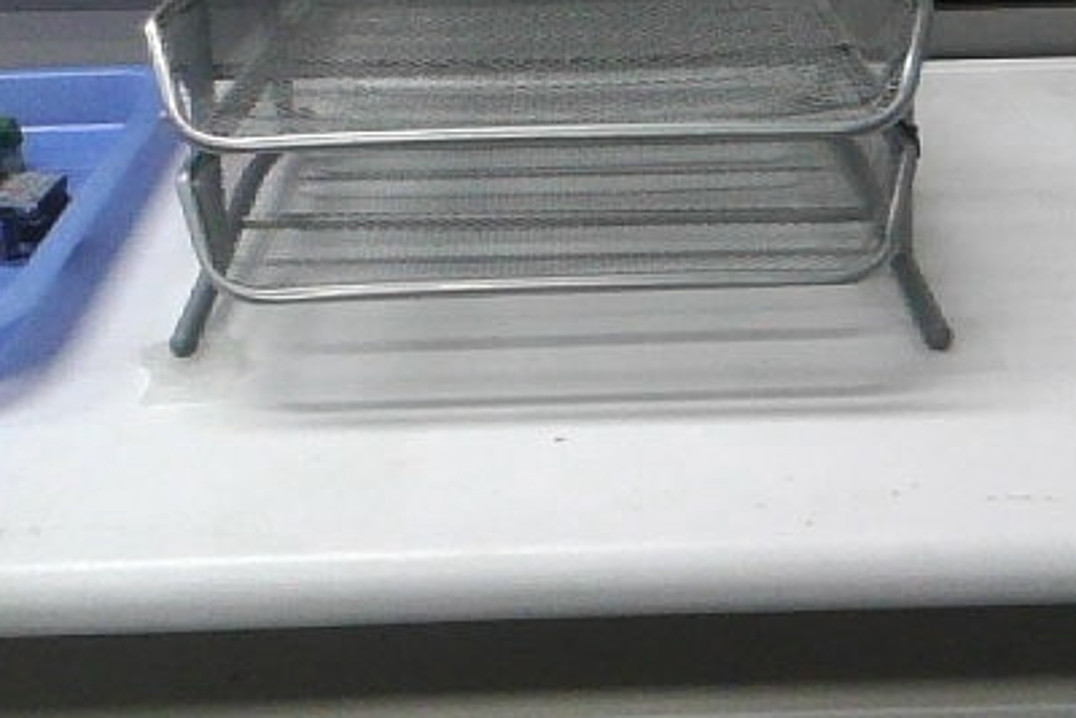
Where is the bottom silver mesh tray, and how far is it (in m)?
(243, 232), 0.489 m
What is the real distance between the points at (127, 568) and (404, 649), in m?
0.23
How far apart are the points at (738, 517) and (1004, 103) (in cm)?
43.4
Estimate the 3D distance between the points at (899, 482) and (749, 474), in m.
0.05
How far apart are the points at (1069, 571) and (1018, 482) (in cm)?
3.6
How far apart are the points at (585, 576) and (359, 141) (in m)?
0.15
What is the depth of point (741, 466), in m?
0.43
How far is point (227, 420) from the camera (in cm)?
46.2
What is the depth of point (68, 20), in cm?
82.4
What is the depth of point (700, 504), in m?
0.41
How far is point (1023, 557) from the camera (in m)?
0.39
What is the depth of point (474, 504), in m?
0.41
